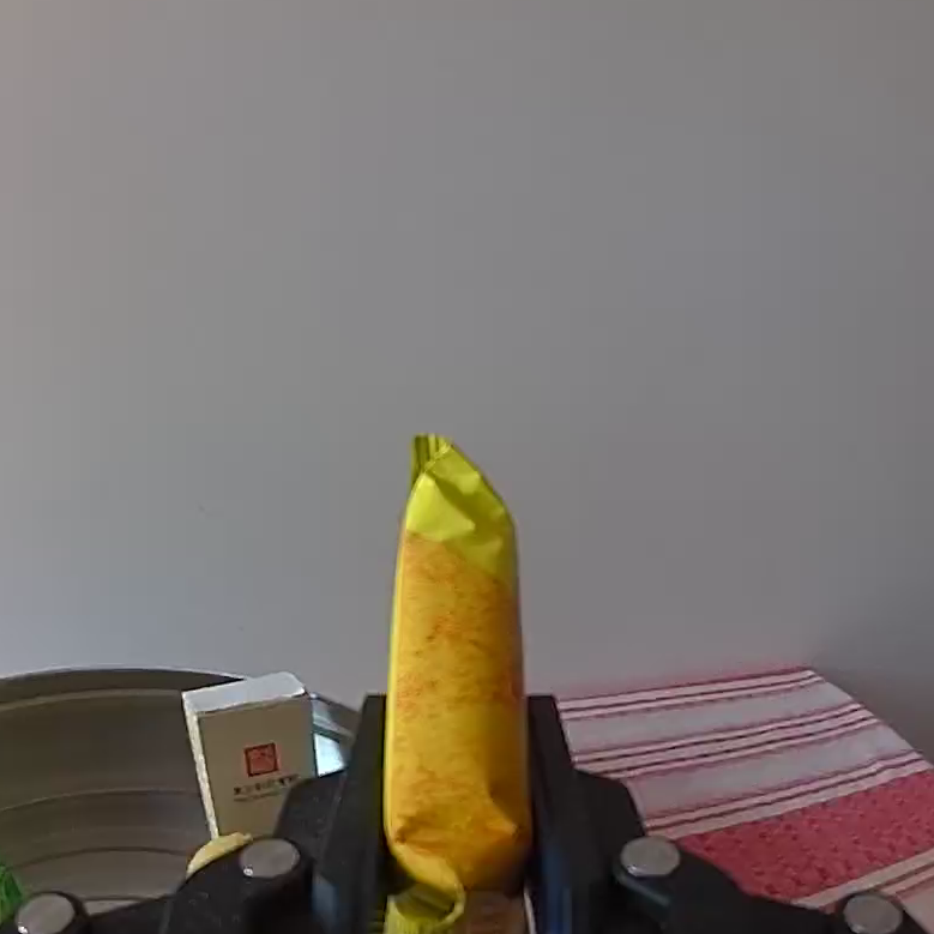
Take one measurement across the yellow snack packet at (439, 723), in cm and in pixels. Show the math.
Actual span ≈ 2.0 cm
Opposite edges: (386, 723), (525, 723)
Span in the image = 525 - 386 = 139 px
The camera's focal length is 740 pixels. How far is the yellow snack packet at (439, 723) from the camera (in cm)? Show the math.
Depth = focal length * actual span / span in the image = 740 * 2.0 / 139 = 10.6 cm
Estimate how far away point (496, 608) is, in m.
0.12
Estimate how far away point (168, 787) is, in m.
0.27
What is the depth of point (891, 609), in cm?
42.2
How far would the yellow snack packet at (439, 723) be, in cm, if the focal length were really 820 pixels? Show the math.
Depth = focal length * actual span / span in the image = 820 * 2.0 / 139 = 11.8 cm
